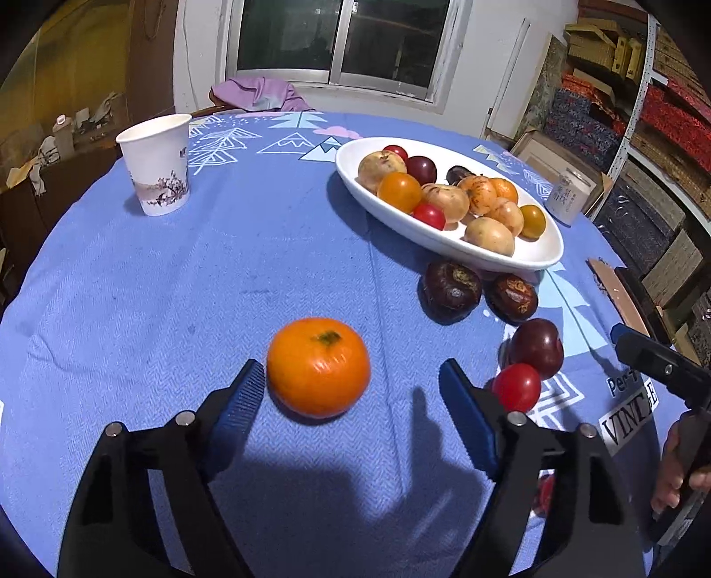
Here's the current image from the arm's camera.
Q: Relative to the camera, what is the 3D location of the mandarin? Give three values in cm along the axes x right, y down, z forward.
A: (-1.2, 2.8, 10.1)
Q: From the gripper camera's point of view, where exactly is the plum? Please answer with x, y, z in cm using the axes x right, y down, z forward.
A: (10.8, 2.9, 13.1)
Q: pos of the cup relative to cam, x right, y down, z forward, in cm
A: (-16.3, -10.3, 17.2)
